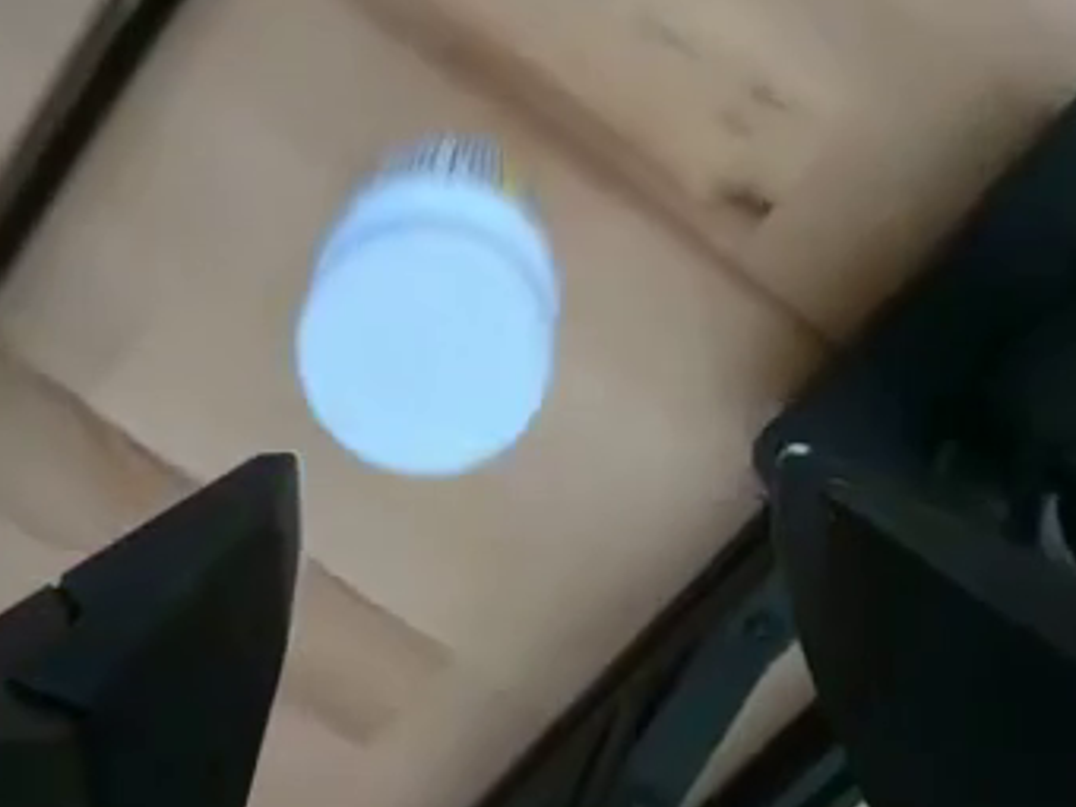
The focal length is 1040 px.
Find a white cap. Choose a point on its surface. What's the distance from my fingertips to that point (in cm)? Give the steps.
Where the fingertips would meet: pixel (553, 491), depth ≈ 10.9 cm
White cap: pixel (428, 324), depth ≈ 17.3 cm
Forward = object depth - fingertip depth = 17.3 - 10.9 = 6.4 cm
Right of the fingertips ≈ -1.5 cm
Down from the fingertips ≈ -1.7 cm
Straight-line distance = √(forward² + right² + down²) = √(6.4² + (-1.5)² + (-1.7)²) = 6.8 cm
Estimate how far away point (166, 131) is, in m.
0.26
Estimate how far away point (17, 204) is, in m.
0.24
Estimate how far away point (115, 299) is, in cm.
27.4
